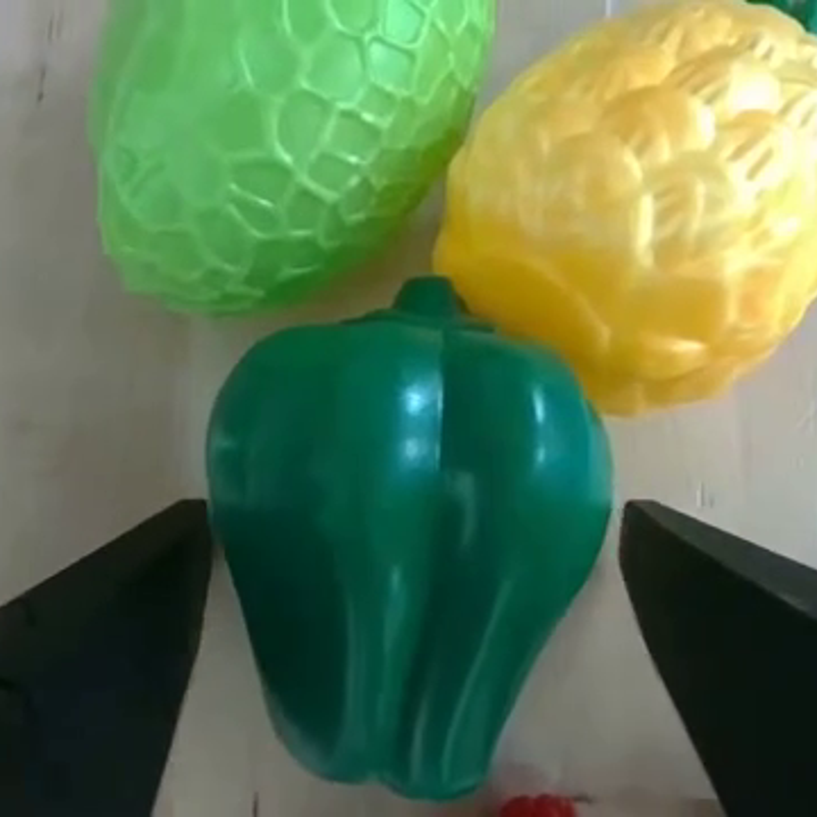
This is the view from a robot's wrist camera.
A vertical partition drawn in the image halfway between the yellow pineapple and the dark green pepper at x=411, y=455 splits the picture in two. Which part holds the yellow pineapple: left or right? Answer: right
Slicing the image top to bottom at a point between the yellow pineapple and the dark green pepper at x=411, y=455, would the dark green pepper at x=411, y=455 be in the right or left half? Answer: left
